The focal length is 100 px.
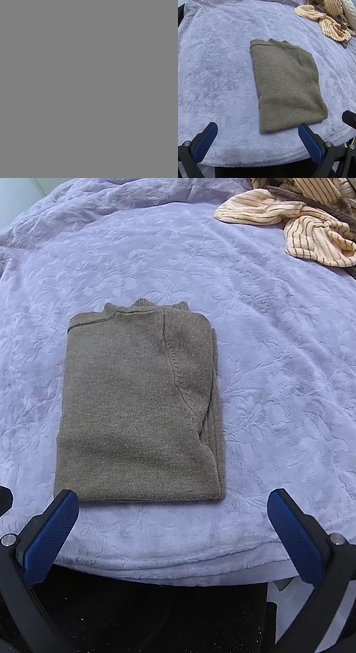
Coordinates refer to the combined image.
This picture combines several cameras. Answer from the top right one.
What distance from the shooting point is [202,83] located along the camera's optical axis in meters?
0.23

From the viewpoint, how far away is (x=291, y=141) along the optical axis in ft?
0.74

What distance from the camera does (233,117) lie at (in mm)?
225

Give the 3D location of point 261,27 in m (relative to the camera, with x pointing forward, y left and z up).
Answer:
(0.336, 0.014, 0.251)

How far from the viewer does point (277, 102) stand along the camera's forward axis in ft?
0.71

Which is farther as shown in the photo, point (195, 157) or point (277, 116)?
point (277, 116)

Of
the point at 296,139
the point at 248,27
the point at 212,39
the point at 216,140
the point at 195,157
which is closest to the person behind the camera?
the point at 195,157

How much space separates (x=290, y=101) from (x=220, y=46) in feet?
0.91

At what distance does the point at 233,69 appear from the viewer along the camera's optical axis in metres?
0.26

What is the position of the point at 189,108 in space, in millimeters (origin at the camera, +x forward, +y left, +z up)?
(204, 216, -51)

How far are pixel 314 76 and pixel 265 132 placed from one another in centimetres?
21.6

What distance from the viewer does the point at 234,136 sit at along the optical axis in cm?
20.8

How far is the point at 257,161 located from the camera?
19.7cm

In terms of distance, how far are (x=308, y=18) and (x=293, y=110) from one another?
0.58 meters

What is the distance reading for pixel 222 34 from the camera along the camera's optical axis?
29.3 cm

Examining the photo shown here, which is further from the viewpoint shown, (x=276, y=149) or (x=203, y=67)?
(x=203, y=67)

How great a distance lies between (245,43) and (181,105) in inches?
11.39
